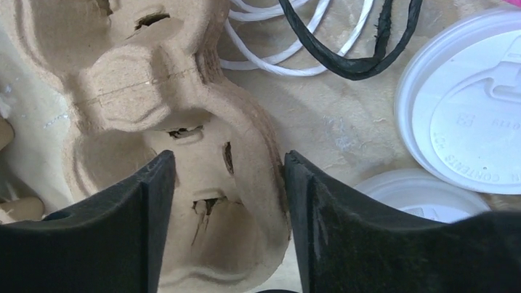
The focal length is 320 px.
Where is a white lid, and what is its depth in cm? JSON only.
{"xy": [465, 94], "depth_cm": 14.2}
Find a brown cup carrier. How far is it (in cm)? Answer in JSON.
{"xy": [114, 9], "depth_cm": 17.0}
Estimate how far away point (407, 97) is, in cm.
15.6
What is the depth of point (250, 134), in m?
0.129
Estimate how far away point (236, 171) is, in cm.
14.1
